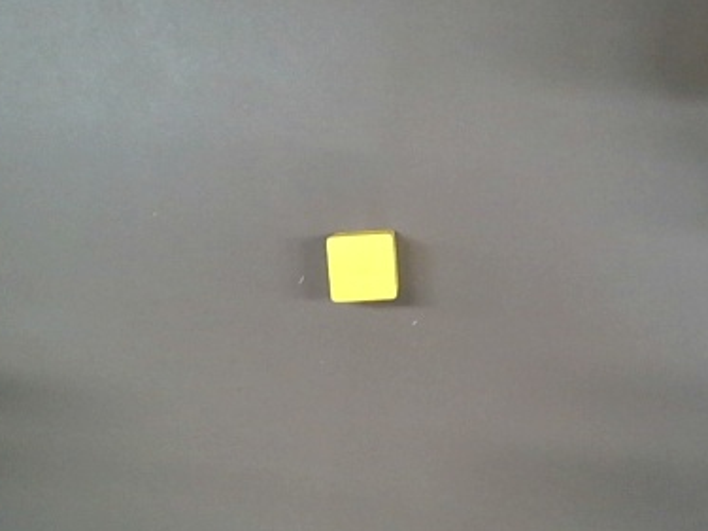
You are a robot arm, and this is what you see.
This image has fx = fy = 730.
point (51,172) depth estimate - 61.4 cm.
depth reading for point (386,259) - 54.5 cm.
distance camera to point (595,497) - 59.9 cm.
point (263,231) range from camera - 60.1 cm.
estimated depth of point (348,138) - 58.5 cm.
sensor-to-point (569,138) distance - 56.7 cm.
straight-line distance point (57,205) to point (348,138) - 24.6 cm.
